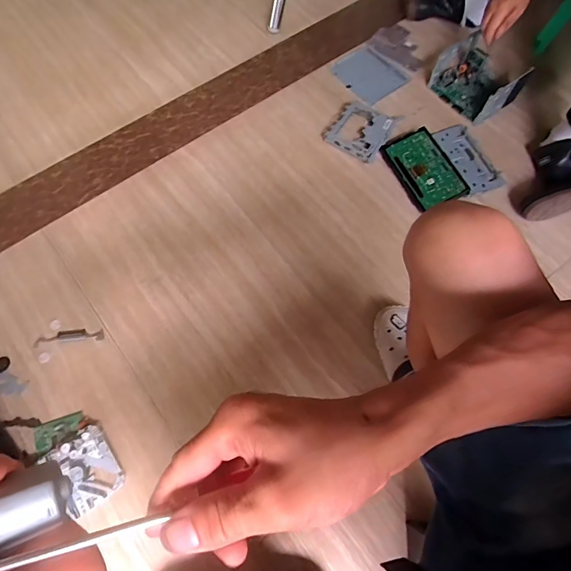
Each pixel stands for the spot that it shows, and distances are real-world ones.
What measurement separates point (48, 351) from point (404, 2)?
122.1cm

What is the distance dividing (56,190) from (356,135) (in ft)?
2.419

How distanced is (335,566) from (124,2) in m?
1.492

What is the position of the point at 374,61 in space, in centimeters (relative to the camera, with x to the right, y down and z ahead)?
(24.0, -60.3, 103.7)

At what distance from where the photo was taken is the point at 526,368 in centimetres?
25.6

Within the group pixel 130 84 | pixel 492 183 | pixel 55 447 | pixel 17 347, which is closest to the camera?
pixel 55 447

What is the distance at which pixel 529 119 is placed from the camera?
0.951m

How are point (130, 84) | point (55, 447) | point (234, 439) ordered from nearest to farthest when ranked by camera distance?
point (234, 439)
point (55, 447)
point (130, 84)

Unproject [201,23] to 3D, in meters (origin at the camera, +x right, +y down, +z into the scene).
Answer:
(-0.246, -0.767, 1.125)

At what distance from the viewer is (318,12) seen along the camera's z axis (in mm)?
1076

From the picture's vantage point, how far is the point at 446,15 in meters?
1.049

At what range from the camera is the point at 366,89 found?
1035 mm

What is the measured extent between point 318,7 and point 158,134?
0.584 m

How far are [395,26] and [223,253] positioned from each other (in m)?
0.804

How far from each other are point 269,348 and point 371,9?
38.22 inches

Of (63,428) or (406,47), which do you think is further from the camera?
(406,47)

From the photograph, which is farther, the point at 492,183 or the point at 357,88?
the point at 357,88

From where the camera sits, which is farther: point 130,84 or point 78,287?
point 130,84

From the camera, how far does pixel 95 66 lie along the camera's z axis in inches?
40.54

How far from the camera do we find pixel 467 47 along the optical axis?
0.973 meters

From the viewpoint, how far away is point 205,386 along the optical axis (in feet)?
2.444

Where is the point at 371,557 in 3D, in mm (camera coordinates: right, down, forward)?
(143, 452, 639)

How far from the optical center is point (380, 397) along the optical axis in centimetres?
22.0
